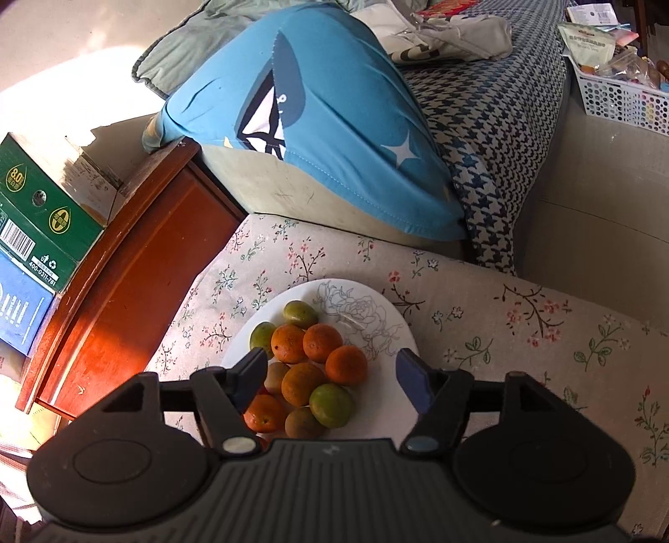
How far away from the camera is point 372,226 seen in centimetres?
27.5

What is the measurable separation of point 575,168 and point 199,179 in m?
0.836

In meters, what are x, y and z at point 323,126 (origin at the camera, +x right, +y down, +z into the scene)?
(-0.005, -0.104, 0.192)

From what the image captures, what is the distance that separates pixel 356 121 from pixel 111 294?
0.382 m

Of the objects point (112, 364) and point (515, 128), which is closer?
point (515, 128)

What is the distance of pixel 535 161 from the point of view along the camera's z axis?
16.58 inches

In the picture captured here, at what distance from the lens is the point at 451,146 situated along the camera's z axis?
0.853 ft

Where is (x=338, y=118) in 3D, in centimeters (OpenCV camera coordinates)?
(0.5, -10.3, 17.9)

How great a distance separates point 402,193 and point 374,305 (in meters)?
0.088

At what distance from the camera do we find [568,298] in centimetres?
17.1

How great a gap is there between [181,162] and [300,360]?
1.008 ft

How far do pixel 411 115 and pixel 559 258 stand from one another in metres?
0.509

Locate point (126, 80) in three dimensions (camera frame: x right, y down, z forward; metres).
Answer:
(-0.501, -0.493, 0.523)

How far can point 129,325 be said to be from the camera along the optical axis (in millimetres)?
384

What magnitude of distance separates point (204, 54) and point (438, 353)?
665 millimetres

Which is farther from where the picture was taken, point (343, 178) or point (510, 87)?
point (510, 87)

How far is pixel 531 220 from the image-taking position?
22.38 inches

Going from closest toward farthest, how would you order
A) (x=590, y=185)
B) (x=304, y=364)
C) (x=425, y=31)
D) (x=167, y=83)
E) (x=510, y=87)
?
(x=304, y=364), (x=425, y=31), (x=510, y=87), (x=167, y=83), (x=590, y=185)

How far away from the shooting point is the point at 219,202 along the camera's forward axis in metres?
0.436

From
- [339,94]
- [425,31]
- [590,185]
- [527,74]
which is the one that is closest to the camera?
[339,94]

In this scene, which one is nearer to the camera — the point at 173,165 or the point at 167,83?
the point at 173,165

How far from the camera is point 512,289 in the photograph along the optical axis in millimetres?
196

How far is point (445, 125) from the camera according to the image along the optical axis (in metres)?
0.267
